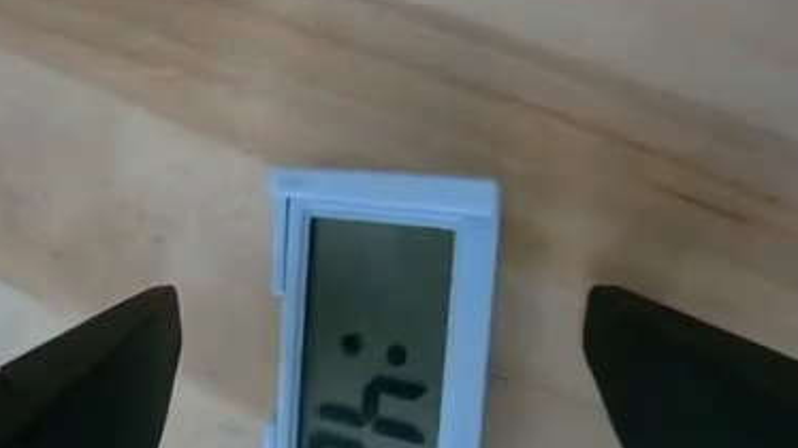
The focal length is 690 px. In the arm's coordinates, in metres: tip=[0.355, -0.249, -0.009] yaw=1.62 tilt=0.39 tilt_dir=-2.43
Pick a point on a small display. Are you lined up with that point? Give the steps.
Small display: at (378, 276)
Where the gripper would land: (390, 310)
Error right in the picture ≈ 0.000 m
Error up in the picture ≈ 0.007 m
Picture right, in the arm's axes = (cos(yaw), sin(yaw)) = (cos(1.62), sin(1.62)) = (-0.049, 0.999)
Picture up, in the arm's axes = (-sin(yaw), cos(yaw)) = (-0.999, -0.049)
Move = error right × picture right + error up × picture up = 0.000 × (-0.049, 0.999) + 0.007 × (-0.999, -0.049) = (-0.007, 0.000) m
New position = tip + move = (0.355, -0.249) + (-0.007, 0.000) = (0.348, -0.249) m
Distance to move = √((-0.007)² + 0.000²) = 0.007 m
Lined up (within 0.02 m)? 0.007 < 0.02, so yes
